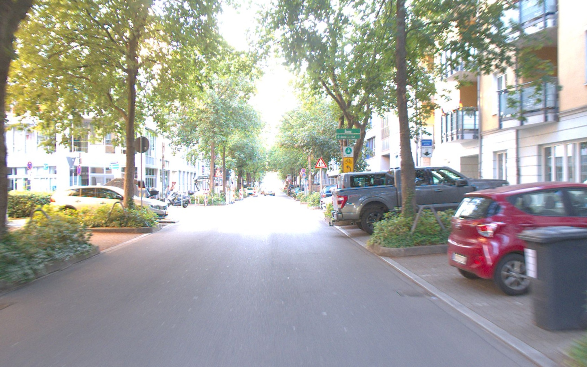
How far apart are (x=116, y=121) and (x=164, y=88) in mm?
2310

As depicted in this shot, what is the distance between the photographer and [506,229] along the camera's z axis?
7.94m

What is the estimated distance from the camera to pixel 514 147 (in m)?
21.1

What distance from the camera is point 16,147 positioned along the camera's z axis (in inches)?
1804

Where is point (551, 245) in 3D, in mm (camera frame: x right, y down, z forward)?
(2759, 635, 5964)

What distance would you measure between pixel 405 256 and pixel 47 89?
13703 mm

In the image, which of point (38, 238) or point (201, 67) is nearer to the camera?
point (38, 238)

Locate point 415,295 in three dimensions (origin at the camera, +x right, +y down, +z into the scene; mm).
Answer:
(1753, 1532, 8022)

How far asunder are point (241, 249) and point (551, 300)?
28.0 ft

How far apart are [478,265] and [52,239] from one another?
8.22m

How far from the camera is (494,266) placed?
790cm

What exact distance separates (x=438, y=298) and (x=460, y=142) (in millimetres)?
20246

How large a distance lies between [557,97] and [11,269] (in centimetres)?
1607

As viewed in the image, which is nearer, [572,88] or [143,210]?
[572,88]

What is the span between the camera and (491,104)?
2315cm

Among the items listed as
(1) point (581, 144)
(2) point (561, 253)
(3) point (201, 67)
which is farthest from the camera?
(3) point (201, 67)

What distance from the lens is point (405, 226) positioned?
13.1 meters

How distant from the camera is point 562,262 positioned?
5882mm

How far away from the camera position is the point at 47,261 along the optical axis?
410 inches

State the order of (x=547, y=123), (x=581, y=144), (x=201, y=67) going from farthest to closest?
(x=201, y=67), (x=547, y=123), (x=581, y=144)

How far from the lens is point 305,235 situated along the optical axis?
57.3ft

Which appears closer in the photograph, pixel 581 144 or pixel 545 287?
pixel 545 287

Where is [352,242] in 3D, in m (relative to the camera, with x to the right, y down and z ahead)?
(1.66, 1.57, 15.75)
